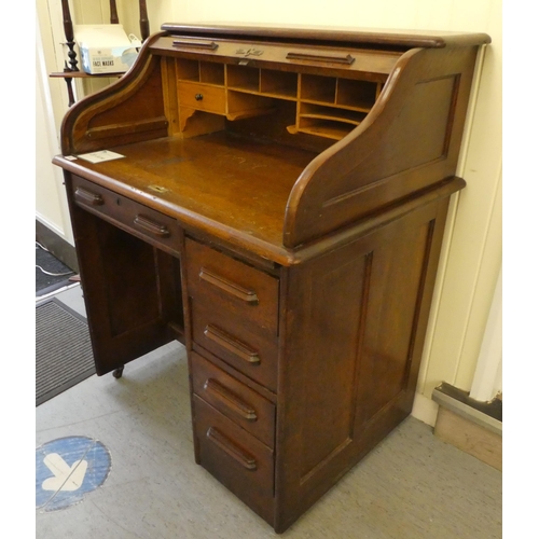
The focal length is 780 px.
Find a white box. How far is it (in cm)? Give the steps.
Location: (105, 49)
Endpoints: (74, 38), (135, 58)
Size in the image = sqrt((135 - 74)^2 + (58 - 38)^2) = 64 px
Physical size ≈ 20.3 cm
Distance = focal length * physical size / size in the image = 780 * 20.3 / 64 = 247.4 cm
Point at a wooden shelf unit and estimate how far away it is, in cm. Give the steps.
Location: (273, 84)
Endpoints: (178, 82), (370, 108)
Size in the image = sqrt((370 - 178)^2 + (108 - 82)^2) = 194 px
Physical size ≈ 50.4 cm
Distance = focal length * physical size / size in the image = 780 * 50.4 / 194 = 202.6 cm
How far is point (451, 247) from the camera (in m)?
2.110
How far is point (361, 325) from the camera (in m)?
1.930
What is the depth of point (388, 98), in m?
1.641
